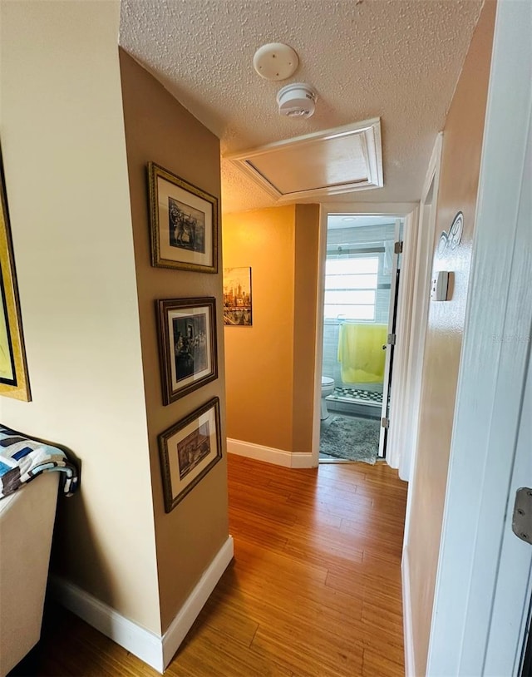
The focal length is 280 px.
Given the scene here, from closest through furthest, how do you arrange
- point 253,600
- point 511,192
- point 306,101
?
point 511,192, point 306,101, point 253,600

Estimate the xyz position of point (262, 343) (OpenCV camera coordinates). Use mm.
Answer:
(-32, 39, 2418)

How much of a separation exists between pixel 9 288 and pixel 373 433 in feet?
10.6

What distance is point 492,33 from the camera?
1.97 ft

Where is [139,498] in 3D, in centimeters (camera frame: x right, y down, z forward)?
(-46, 59, 103)

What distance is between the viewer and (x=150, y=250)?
0.93 m

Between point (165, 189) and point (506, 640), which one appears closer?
point (506, 640)

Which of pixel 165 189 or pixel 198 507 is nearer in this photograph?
pixel 165 189

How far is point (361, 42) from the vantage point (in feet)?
2.56

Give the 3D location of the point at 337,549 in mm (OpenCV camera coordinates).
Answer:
(421, 1234, 1644)

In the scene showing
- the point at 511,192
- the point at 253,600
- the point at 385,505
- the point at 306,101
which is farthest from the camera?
the point at 385,505

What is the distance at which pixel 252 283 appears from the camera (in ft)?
7.78

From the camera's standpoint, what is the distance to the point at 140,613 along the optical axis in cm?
112

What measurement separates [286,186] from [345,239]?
1896mm

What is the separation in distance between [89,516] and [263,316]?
5.54 ft

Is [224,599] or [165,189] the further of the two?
[224,599]

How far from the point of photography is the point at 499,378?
0.53 metres

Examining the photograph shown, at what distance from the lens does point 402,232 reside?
227 centimetres

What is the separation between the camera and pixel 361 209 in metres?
2.16

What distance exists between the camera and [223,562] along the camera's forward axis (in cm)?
148

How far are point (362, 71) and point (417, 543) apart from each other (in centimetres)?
175

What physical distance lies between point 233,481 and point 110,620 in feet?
3.75

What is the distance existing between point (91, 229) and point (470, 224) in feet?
3.58
